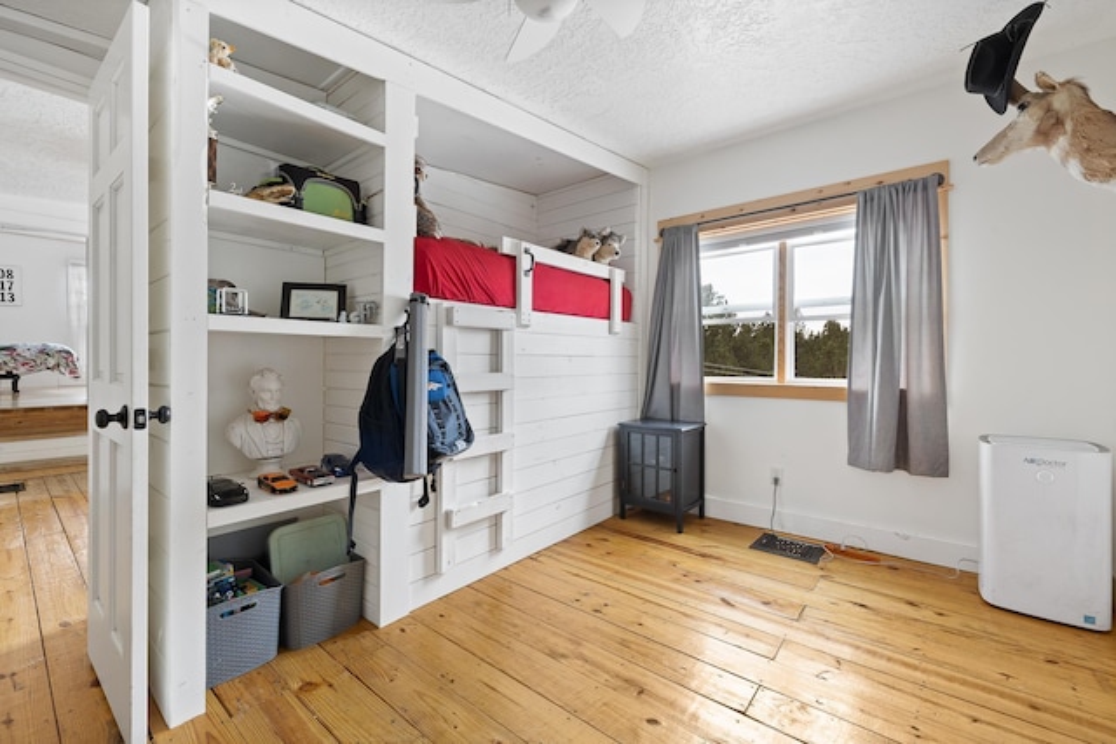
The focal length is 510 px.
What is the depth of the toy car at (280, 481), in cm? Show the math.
Endpoints: (257, 485), (296, 481)
True span ~ 14.3 cm
Apparent span = sqrt((296 - 257)**2 + (485 - 481)**2) = 39 px
Distance = focal length * true span / apparent span = 510 * 14.3 / 39 = 187.0 cm
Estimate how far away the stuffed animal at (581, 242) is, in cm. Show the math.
Endpoints: (560, 240), (597, 250)
True span ~ 25.0 cm
Apparent span = sqrt((597 - 560)**2 + (250 - 240)**2) = 38 px
Distance = focal length * true span / apparent span = 510 * 25.0 / 38 = 335.5 cm
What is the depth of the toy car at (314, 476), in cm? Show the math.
Endpoints: (293, 479), (333, 474)
True span ~ 15.7 cm
Apparent span = sqrt((333 - 293)**2 + (479 - 474)**2) = 40 px
Distance = focal length * true span / apparent span = 510 * 15.7 / 40 = 200.2 cm
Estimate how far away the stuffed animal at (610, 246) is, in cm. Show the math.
Endpoints: (612, 228), (604, 264)
True span ~ 24.4 cm
Apparent span = sqrt((612 - 604)**2 + (264 - 228)**2) = 37 px
Distance = focal length * true span / apparent span = 510 * 24.4 / 37 = 336.3 cm
